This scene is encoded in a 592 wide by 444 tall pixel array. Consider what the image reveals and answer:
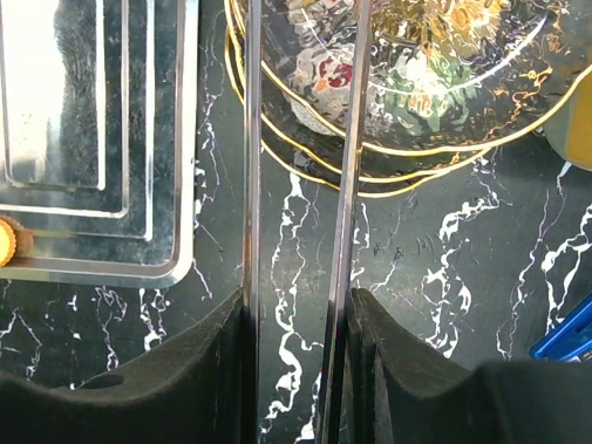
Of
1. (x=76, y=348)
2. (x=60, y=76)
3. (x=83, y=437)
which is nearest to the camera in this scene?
(x=83, y=437)

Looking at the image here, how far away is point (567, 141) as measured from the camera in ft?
1.067

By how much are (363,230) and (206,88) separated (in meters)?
0.192

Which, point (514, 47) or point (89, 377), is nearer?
point (514, 47)

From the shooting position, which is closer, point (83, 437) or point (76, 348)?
point (83, 437)

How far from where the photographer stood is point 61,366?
0.469 meters

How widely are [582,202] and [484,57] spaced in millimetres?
304

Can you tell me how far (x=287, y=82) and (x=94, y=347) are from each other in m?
0.385

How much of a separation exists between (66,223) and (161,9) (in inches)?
8.35

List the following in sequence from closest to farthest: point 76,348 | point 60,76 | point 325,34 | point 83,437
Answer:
point 83,437, point 325,34, point 60,76, point 76,348

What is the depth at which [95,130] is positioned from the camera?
0.431 metres

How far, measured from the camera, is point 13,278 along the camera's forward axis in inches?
17.65

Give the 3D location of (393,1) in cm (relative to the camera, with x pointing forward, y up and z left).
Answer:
(19.4, 9.2, -4.1)

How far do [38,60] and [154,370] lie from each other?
0.432m

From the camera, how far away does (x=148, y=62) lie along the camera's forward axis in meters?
0.419

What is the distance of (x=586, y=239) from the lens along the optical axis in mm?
429

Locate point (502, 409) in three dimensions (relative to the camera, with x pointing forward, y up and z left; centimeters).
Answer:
(3.1, -1.3, -1.4)

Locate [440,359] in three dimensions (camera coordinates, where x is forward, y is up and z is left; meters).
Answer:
(0.082, -0.025, -0.026)

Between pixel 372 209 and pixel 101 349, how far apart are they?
30.2cm

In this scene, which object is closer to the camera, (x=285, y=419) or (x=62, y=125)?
(x=62, y=125)

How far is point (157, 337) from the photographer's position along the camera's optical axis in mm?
461

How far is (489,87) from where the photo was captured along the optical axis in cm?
19.2

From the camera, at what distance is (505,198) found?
0.426 meters
